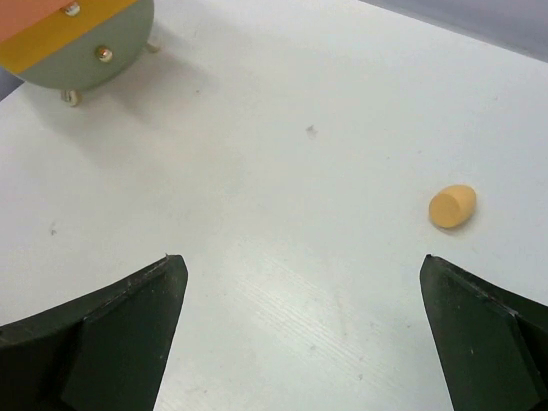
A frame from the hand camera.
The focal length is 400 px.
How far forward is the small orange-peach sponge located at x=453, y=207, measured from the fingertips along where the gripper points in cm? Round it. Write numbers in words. Nineteen centimetres.
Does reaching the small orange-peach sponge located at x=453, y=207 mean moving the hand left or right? Right.
